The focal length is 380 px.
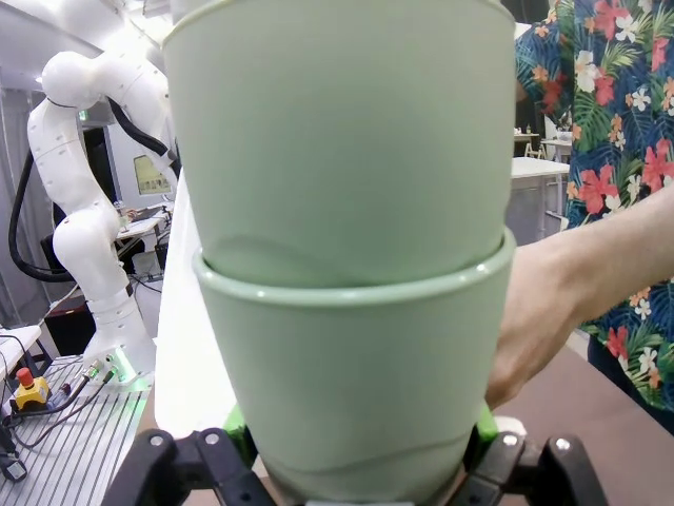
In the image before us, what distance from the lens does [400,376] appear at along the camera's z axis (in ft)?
0.231

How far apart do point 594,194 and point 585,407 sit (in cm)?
30.1

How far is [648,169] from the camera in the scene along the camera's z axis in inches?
13.69

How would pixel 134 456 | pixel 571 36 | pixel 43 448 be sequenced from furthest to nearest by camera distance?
pixel 43 448
pixel 571 36
pixel 134 456

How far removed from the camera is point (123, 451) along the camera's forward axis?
1.838ft

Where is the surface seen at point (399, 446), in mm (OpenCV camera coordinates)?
(14, 41, 79)

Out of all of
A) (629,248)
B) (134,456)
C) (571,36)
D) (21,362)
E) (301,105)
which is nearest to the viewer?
(301,105)

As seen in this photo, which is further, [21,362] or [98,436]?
[21,362]

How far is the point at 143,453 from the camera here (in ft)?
0.268

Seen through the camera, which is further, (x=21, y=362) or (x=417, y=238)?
(x=21, y=362)

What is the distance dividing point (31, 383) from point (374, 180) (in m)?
1.011

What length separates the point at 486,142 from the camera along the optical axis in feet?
0.204

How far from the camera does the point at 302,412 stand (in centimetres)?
7.6

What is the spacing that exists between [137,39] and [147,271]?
2873 mm

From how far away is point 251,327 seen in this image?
0.071 m

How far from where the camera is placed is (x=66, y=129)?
0.595m

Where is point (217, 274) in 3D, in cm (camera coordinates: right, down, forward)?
(-2.4, 0.2, 7.3)

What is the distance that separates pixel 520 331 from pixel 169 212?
3.035 metres

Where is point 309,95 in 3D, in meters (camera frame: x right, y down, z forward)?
(-0.004, -0.026, 0.053)

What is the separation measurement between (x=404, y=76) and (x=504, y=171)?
30 mm

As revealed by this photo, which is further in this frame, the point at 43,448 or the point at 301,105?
the point at 43,448

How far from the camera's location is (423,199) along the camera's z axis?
0.061 meters

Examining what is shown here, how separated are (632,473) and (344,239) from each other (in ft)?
1.315
